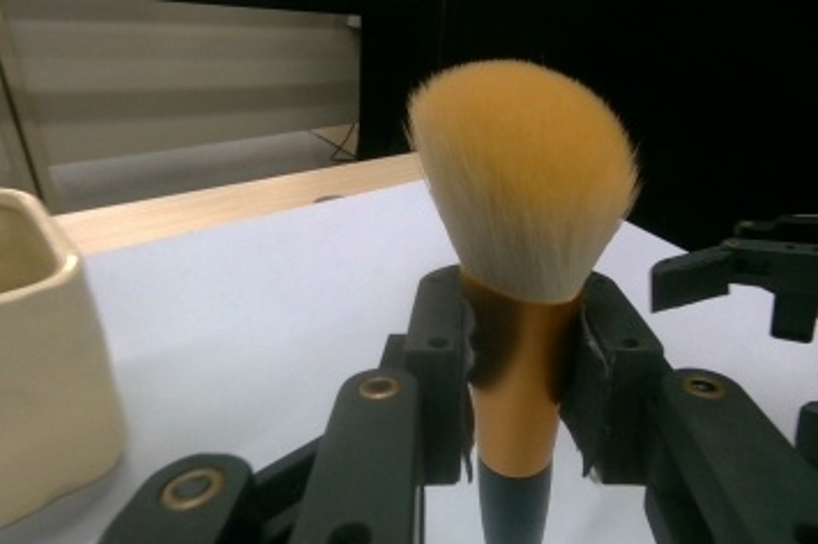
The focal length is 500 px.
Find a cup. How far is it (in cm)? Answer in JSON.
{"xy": [49, 411], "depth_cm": 18.3}
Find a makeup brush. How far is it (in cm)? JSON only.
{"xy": [521, 144], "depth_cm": 7.2}
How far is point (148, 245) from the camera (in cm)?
36.5
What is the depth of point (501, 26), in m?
1.241
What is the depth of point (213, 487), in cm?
5.7
